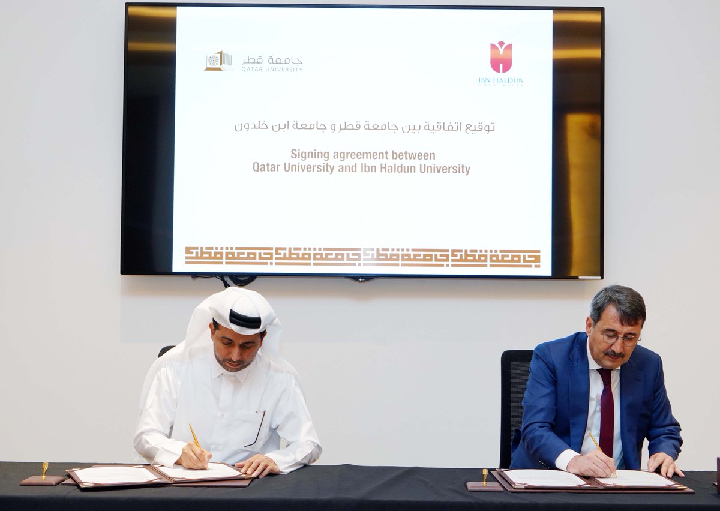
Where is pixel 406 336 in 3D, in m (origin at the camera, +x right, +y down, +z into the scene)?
(0.26, 0.46, 3.92)

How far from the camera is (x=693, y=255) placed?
397 centimetres

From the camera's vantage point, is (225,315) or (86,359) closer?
(225,315)

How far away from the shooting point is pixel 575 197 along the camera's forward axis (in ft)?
12.6

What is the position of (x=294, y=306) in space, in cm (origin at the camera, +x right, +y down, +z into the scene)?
(-37, 29, 391)

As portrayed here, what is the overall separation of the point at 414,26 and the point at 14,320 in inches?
110

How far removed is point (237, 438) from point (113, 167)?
195 cm

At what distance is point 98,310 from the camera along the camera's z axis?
3.92 metres

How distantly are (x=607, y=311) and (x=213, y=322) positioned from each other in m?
1.53

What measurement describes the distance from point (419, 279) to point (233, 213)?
111 cm

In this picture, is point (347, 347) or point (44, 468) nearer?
point (44, 468)

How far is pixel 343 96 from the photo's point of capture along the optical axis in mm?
3865

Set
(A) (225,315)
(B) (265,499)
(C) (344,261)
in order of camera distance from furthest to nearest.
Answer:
(C) (344,261) → (A) (225,315) → (B) (265,499)

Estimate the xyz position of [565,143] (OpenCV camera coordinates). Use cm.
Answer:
(115, -63, 384)

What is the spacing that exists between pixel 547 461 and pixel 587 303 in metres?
1.62

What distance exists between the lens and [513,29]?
152 inches

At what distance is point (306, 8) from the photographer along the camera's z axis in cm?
386

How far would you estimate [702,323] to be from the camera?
3953 mm

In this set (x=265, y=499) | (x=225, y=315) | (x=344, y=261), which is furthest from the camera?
(x=344, y=261)

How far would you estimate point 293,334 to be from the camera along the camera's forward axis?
3920 mm

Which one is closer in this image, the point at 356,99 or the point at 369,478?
the point at 369,478

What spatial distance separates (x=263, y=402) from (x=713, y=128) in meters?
3.00

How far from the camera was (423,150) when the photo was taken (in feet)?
12.7
